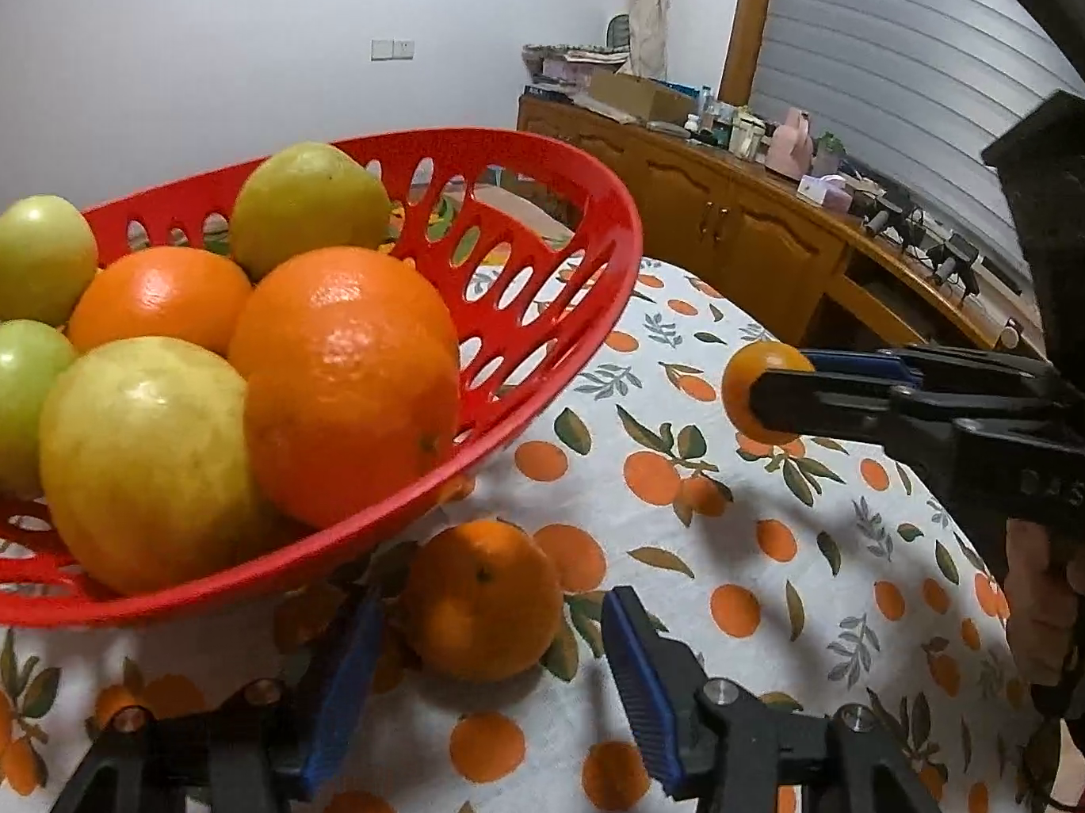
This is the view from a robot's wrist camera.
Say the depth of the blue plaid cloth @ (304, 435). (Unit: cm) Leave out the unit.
blue plaid cloth not visible

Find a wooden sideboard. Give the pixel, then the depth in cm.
(739, 207), 106.7 cm

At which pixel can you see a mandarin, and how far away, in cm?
(482, 599), 11.2 cm

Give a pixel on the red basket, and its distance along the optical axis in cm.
(565, 326), 11.6 cm

